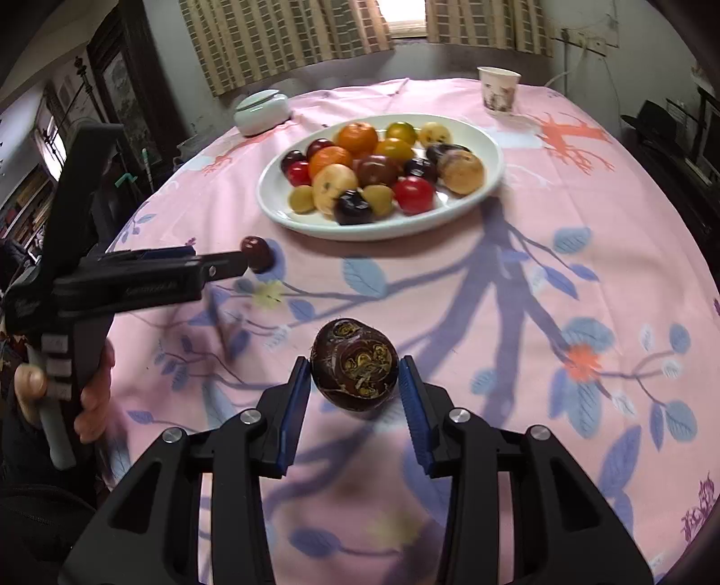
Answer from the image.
Euclidean the lidded jar at (261, 110)–the point at (469, 173) (m) = 0.521
farther item, the cup at (497, 90) vs the lidded jar at (261, 110) = lidded jar
depth margin the plate at (488, 149) over the point at (469, 173) (m) = 0.036
the point at (281, 193) depth (from camera) (m) = 0.282
est. distance the point at (354, 255) to the cup at (497, 90) (m) = 0.395
distance camera to the point at (411, 370) (m) = 0.106
